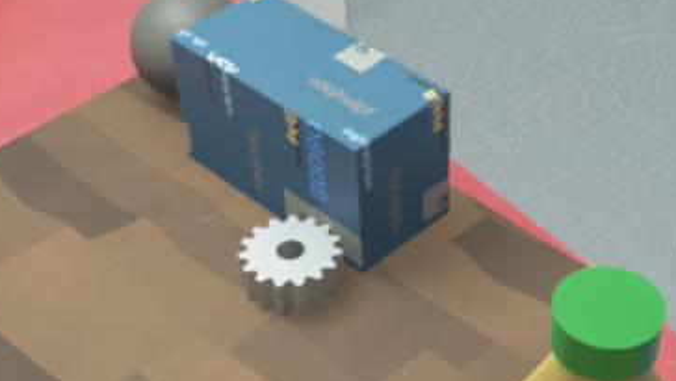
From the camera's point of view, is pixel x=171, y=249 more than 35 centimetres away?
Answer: Yes.
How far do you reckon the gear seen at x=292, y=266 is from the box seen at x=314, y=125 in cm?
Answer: 6.8 centimetres.
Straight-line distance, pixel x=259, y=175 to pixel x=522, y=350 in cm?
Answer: 16.7 centimetres.
